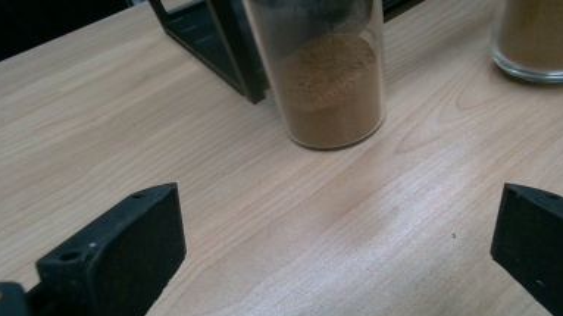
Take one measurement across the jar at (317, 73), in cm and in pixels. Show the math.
True size ≈ 5.1 cm
Opposite edges: (267, 75), (381, 72)
Size in pixels = √((381 - 267)² + (75 - 72)²) = 114 px
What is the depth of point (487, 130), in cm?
15.0
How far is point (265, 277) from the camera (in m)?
0.122
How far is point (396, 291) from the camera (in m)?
0.108
